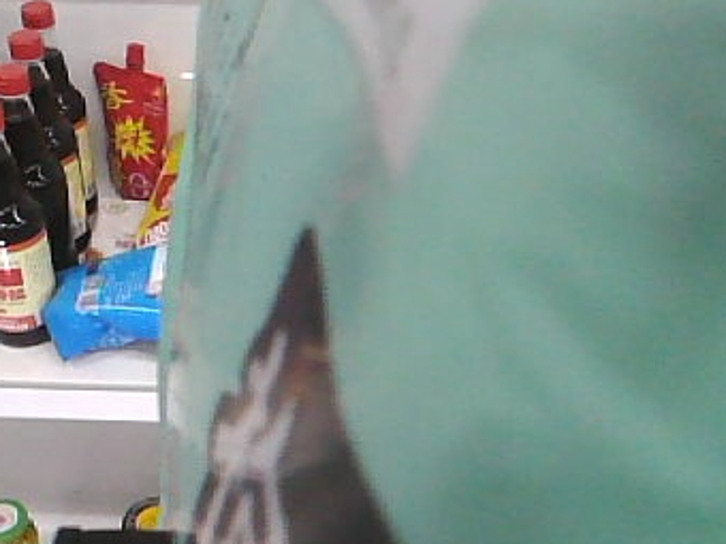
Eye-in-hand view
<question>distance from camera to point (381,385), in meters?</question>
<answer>0.067</answer>
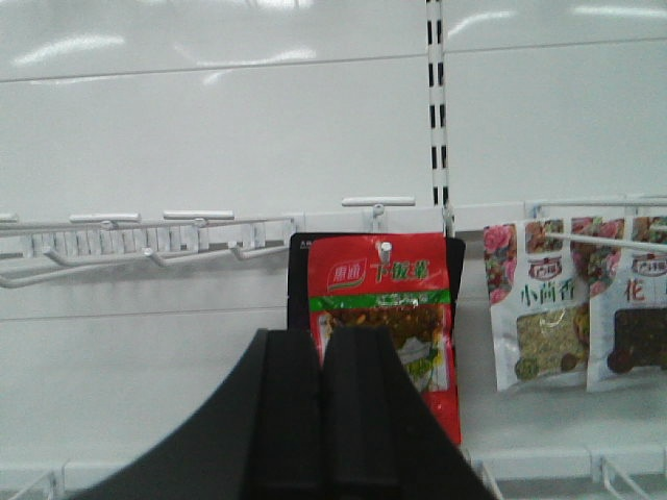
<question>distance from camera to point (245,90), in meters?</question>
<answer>0.615</answer>
